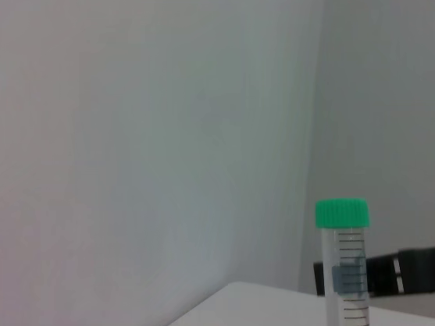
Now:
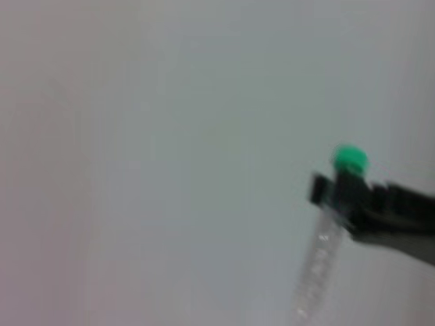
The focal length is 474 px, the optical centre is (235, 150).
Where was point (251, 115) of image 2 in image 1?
[148, 53]
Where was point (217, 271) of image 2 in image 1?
[137, 232]
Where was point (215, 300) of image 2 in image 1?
[139, 261]
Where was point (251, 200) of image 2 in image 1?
[163, 148]
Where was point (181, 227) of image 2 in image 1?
[88, 198]
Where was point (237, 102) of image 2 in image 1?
[130, 40]
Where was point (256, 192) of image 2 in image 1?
[166, 138]
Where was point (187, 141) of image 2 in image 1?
[78, 99]
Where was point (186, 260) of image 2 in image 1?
[100, 231]
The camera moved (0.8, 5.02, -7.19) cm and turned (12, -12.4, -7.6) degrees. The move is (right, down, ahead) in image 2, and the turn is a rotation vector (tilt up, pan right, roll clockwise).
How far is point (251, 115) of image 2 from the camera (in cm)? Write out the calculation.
Match in image 1: (148, 53)
Lens distortion: small
Corrected for the turn = (148, 53) rotated by (-12, 12.4, 7.6) degrees = (259, 151)
Parallax in y = 151 − 115 = 36 px
Pixels from centre = 151 − 150 = 1 px
Depth = (focal length × move down − pixels from centre × move ahead) ÷ parallax = (474 × 5.02 − 1 × (-7.19)) ÷ 36 = (2379.48 − (-7.19)) ÷ 36 = 2386.67 ÷ 36 = 66.3 cm
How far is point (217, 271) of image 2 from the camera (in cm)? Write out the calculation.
Match in image 1: (137, 232)
Lens distortion: small
Corrected for the turn = (137, 232) rotated by (-12, 12.4, 7.6) degrees = (221, 329)
Parallax in y = 329 − 271 = 58 px
Pixels from centre = 329 − 150 = 179 px
Depth = (focal length × move down − pixels from centre × move ahead) ÷ parallax = (474 × 5.02 − 179 × (-7.19)) ÷ 58 = (2379.48 − (-1287.01)) ÷ 58 = 3666.49 ÷ 58 = 63.2 cm
